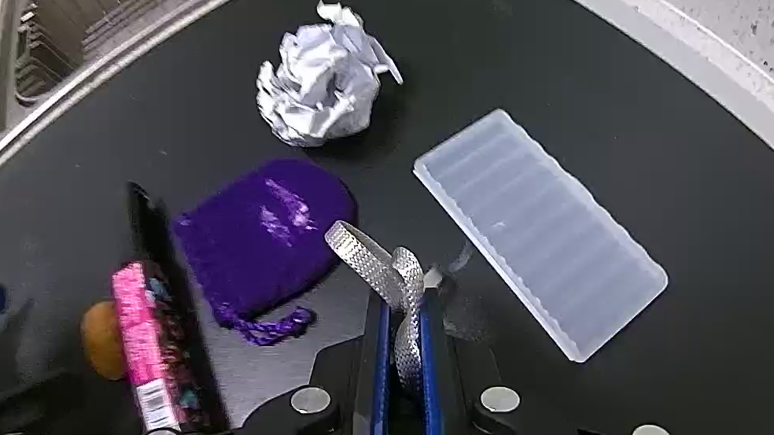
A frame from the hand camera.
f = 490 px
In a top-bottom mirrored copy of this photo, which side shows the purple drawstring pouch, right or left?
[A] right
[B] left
B

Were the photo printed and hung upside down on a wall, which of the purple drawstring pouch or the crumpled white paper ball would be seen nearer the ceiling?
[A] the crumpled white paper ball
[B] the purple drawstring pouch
B

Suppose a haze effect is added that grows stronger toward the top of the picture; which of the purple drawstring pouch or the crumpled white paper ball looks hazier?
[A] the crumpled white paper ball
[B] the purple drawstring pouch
A

